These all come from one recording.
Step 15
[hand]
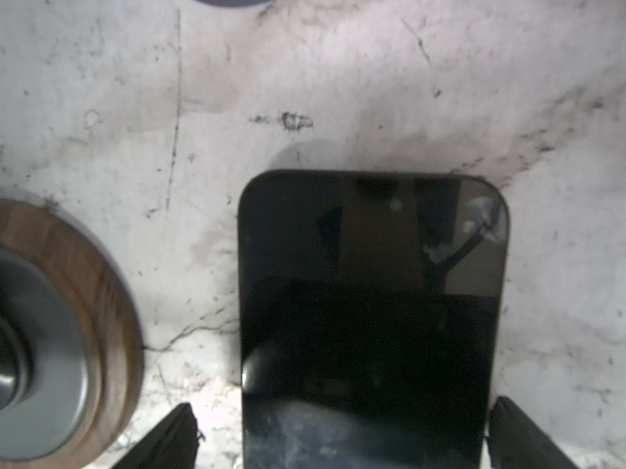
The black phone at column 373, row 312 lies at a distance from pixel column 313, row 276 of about 1.9 cm.
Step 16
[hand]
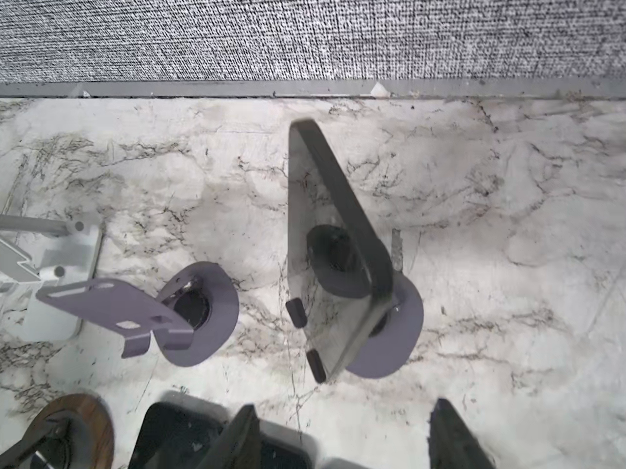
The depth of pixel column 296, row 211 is 14.6 cm.
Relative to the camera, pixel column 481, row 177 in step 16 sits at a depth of 26.5 cm.
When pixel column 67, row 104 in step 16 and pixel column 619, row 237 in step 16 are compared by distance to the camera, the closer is pixel column 619, row 237 in step 16.
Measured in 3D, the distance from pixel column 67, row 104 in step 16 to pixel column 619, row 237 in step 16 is 61.6 cm.
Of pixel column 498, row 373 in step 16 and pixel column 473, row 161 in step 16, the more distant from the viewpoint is pixel column 473, row 161 in step 16.
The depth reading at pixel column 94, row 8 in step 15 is 10.0 cm.
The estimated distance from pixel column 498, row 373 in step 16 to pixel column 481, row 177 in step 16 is 14.5 cm.
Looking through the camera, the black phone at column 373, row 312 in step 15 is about 8.8 cm away.
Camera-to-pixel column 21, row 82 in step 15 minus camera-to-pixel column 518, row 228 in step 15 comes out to 2.1 cm.
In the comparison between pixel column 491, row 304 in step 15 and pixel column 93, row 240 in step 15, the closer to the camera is pixel column 491, row 304 in step 15.
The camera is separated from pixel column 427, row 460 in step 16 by 21.2 cm.
